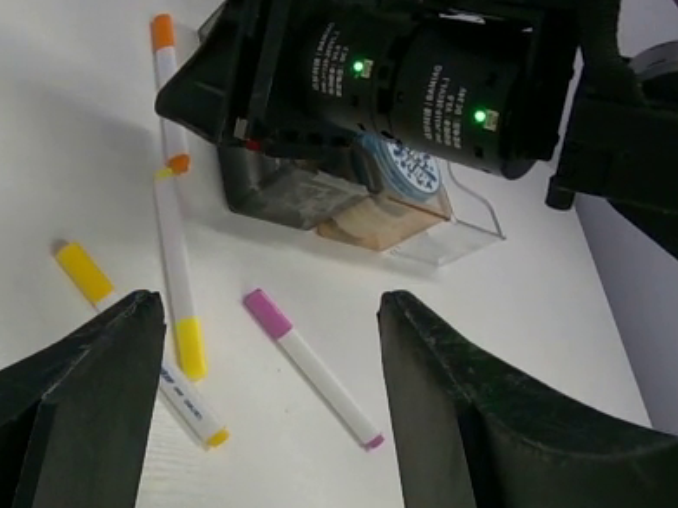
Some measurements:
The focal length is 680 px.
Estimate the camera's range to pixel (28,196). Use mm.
Roughly 319 mm
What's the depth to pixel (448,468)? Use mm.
Roughly 87 mm
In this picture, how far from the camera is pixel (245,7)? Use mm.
Roughly 299 mm
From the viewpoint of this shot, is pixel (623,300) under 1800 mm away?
Yes
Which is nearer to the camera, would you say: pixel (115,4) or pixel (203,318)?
Pixel (203,318)
